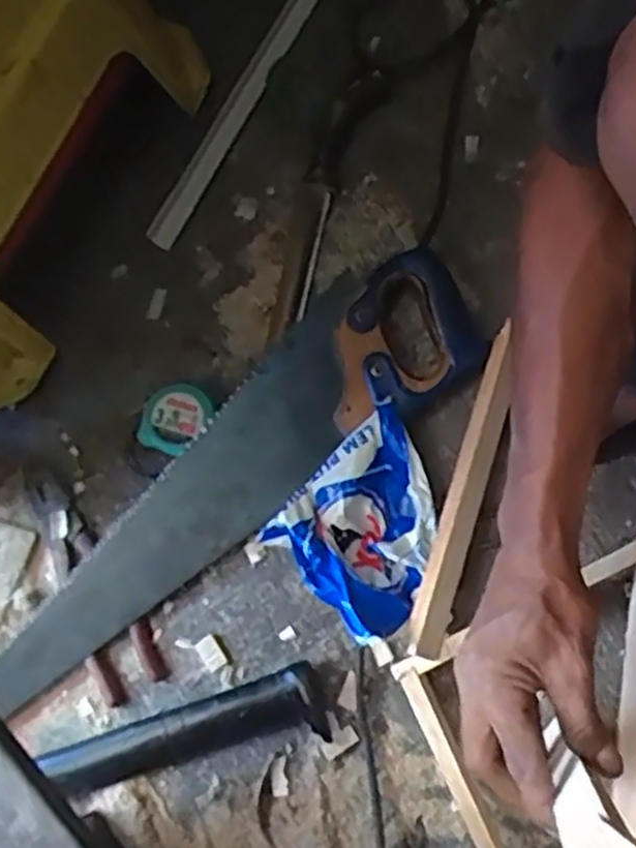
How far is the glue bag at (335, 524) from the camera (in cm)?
57.1
